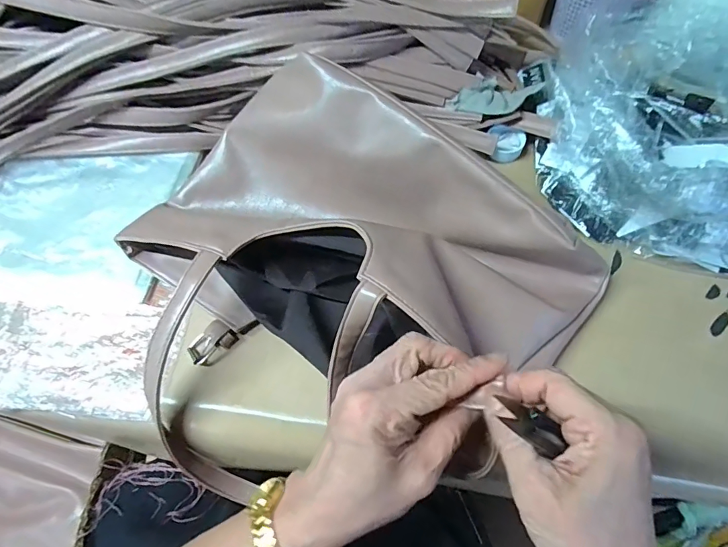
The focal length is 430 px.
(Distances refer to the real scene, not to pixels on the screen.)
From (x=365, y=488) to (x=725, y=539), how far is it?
1.194ft

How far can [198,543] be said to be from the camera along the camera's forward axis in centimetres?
28.1

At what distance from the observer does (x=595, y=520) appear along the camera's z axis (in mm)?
197

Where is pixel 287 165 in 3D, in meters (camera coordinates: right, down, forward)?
(-0.074, -0.106, 0.429)

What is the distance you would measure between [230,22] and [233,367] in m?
0.363

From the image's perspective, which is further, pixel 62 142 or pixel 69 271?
pixel 62 142

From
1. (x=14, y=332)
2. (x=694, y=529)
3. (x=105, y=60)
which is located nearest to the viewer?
(x=694, y=529)

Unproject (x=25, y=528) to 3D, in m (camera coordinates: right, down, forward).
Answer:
(-0.489, 0.369, 0.649)

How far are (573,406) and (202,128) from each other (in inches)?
17.81

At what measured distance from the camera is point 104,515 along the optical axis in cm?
43.1

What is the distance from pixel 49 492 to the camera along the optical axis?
25.87 inches

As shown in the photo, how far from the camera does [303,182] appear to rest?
0.429 m

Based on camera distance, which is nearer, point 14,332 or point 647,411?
point 647,411

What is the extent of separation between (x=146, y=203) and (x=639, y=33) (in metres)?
0.532

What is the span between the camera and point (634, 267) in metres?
0.398

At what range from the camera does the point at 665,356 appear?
0.373m

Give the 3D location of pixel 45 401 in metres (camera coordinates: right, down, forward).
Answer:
(-0.273, 0.110, 0.386)

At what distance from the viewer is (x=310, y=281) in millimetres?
386

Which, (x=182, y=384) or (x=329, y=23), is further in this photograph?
(x=329, y=23)

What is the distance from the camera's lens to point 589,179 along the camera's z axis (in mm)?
418

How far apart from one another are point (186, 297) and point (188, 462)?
0.168m

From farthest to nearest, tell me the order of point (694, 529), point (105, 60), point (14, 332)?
1. point (105, 60)
2. point (14, 332)
3. point (694, 529)

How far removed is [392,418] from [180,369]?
0.784ft
